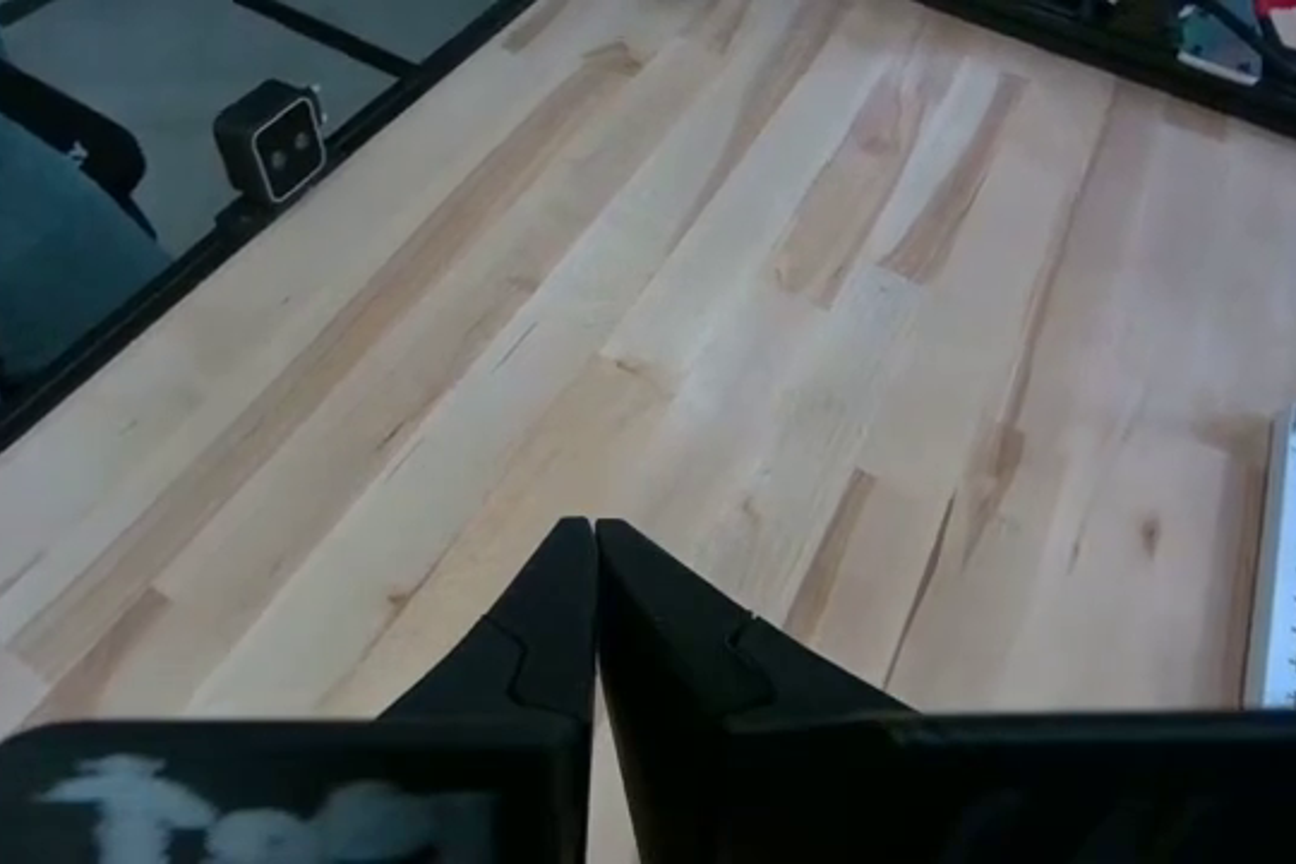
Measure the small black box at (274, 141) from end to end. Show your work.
Actual span ~ 5.2 cm
Endpoints: (224, 158), (320, 126)
Apparent span = sqrt((320 - 224)**2 + (158 - 126)**2) = 101 px
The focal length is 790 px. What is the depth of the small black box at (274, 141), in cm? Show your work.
Distance = focal length * actual span / apparent span = 790 * 5.2 / 101 = 40.7 cm
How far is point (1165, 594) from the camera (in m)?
0.333
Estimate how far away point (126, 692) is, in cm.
28.5
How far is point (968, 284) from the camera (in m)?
0.425
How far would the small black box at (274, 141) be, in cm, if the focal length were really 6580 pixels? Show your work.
Distance = focal length * actual span / apparent span = 6580 * 5.2 / 101 = 338.8 cm
